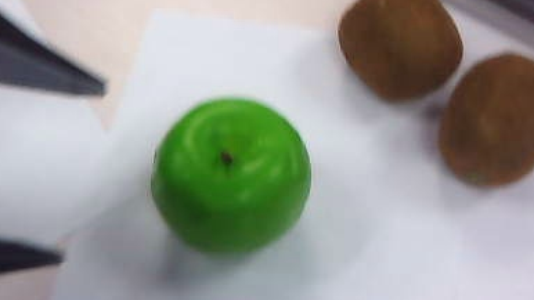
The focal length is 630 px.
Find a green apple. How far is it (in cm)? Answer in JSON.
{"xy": [233, 169], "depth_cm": 29.1}
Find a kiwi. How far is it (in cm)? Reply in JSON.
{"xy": [399, 36], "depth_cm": 34.2}
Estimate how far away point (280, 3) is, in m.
0.422
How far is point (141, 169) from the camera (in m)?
0.377
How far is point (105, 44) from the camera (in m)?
0.423
